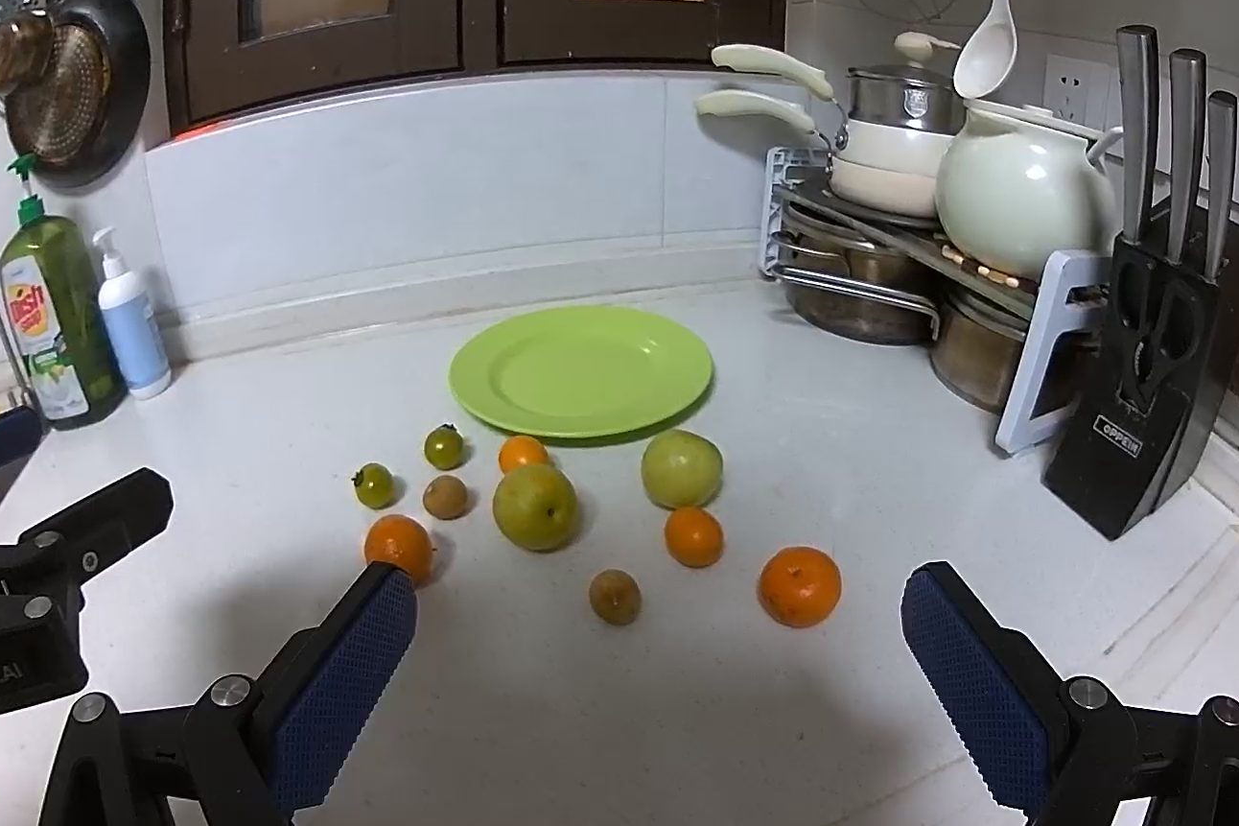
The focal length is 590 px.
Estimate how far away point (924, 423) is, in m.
0.453
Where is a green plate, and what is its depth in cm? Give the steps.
Location: (584, 371)
Edge pixels: (450, 372), (712, 372)
Size in the image = 712 - 450 = 262 px
Physical size: about 21.6 cm
Depth = focal length * physical size / size in the image = 590 * 21.6 / 262 = 48.6 cm
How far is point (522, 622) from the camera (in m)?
0.282
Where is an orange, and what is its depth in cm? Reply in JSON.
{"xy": [797, 583], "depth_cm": 27.3}
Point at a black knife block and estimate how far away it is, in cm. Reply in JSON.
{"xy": [1122, 454], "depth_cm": 31.0}
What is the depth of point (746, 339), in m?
0.574
